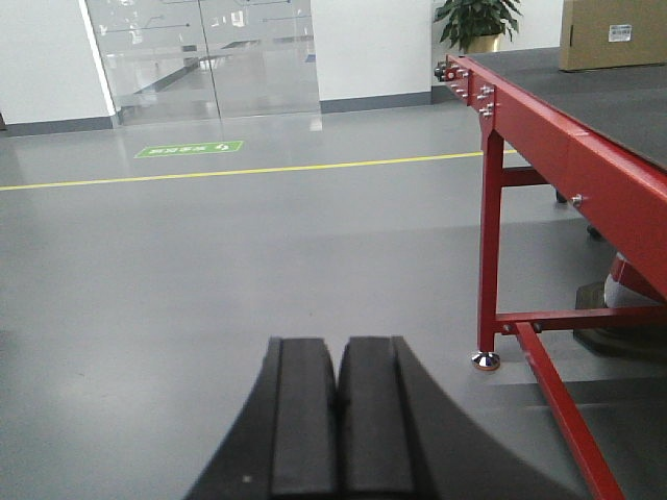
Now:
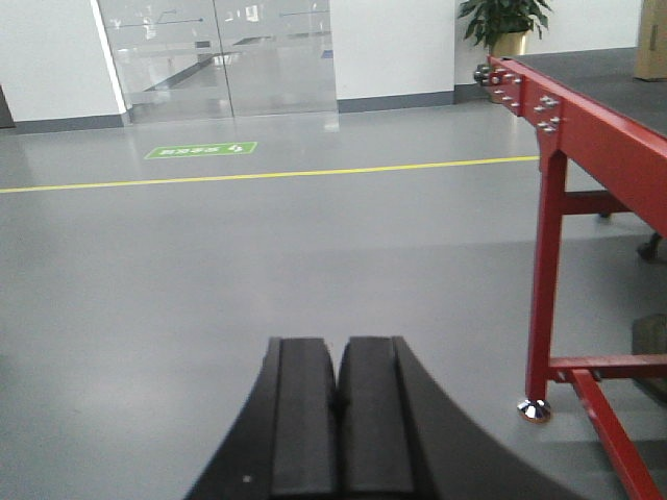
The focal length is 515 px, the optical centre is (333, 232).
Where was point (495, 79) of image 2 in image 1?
[450, 74]
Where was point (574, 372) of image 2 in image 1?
[517, 325]
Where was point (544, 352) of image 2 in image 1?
[491, 308]
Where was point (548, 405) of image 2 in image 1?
[497, 356]
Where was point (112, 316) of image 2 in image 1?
[109, 295]
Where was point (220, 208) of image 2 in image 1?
[208, 201]
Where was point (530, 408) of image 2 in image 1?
[482, 359]
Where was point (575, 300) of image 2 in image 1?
[529, 272]
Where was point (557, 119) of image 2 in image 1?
[492, 104]
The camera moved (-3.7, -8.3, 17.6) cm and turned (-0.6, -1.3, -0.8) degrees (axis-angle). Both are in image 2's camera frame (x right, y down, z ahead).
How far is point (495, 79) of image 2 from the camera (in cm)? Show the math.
Match in image 1: (450, 74)
Lens distortion: small
With the camera's turn undone = (450, 74) rotated by (0.6, 1.3, 0.8) degrees = (465, 69)
Disparity in x = 465 - 495 = -30 px
Pixels from centre = 465 - 333 = 132 px
Depth = (focal length * move right - pixels from centre * move ahead) / disparity = (515 * (-3.7) - 132 * 17.6) / (-30) = (-1905.5 - 2323.2) / (-30) = -4228.7 / (-30) = 141.0 cm
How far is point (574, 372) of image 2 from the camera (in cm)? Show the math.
Match in image 1: (517, 325)
Lens distortion: small
With the camera's turn undone = (517, 325) rotated by (0.6, 1.3, 0.8) degrees = (529, 323)
Disparity in y = 323 - 372 = -49 px
Pixels from centre = 323 - 232 = 91 px
Depth = (focal length * move down - pixels from centre * move ahead) / disparity = (515 * (-8.3) - 91 * 17.6) / (-49) = (-4274.5 - 1601.6) / (-49) = -5876.1 / (-49) = 119.9 cm
